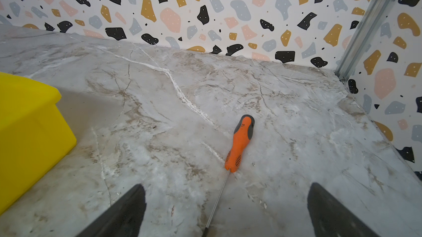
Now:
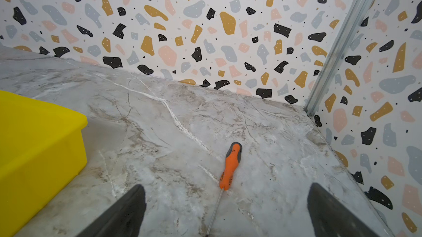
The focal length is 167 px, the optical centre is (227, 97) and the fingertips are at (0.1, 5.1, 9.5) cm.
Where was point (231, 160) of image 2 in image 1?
[239, 137]
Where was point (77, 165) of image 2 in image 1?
[62, 144]
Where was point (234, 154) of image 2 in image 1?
[243, 129]
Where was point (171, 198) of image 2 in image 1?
[167, 181]
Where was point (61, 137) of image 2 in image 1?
[26, 114]
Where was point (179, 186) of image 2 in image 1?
[178, 167]
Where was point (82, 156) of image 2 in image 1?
[67, 135]
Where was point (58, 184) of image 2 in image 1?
[43, 165]
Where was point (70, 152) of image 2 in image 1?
[45, 130]
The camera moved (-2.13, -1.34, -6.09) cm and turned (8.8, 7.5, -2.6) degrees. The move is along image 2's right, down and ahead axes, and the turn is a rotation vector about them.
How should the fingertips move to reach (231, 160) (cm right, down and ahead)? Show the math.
In image 1: (239, 137)
Lens distortion: small
Corrected for the turn = (239, 137) rotated by (-8.8, -7.5, 2.6) degrees = (215, 165)
Shift in x = 215 - 231 = -16 px
Pixels from centre = 215 - 227 = -12 px
Depth = (focal length · move right - pixels from centre · move ahead) / shift = (167 · (-2.13) - (-12) · (-6.09)) / (-16) = (-355.71 - 73.08) / (-16) = -428.79 / (-16) = 26.8 cm
Right of the camera ≈ 0.6 cm
Down from the camera ≈ 9.4 cm
From the fingertips = (right, down, depth) - fingertips = (0.6, 9.4, 26.8) - (0.1, 5.1, 9.5) = (0.5, 4.3, 17.3) cm
Would closing now pinch that exact spot? no
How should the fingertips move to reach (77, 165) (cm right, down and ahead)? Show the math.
In image 1: (62, 144)
Lens distortion: small
Corrected for the turn = (62, 144) rotated by (-8.8, -7.5, 2.6) degrees = (-4, 174)
Shift in x = -4 - 77 = -81 px
Pixels from centre = -4 - 227 = -231 px
Depth = (focal length · move right - pixels from centre · move ahead) / shift = (167 · (-2.13) - (-231) · (-6.09)) / (-81) = (-355.71 - 1406.79) / (-81) = -1762.5 / (-81) = 21.8 cm
Right of the camera ≈ -19.7 cm
Down from the camera ≈ 8.3 cm
From the fingertips = (right, down, depth) - fingertips = (-19.7, 8.3, 21.8) - (0.1, 5.1, 9.5) = (-19.8, 3.2, 12.3) cm
Would closing now pinch that exact spot? no
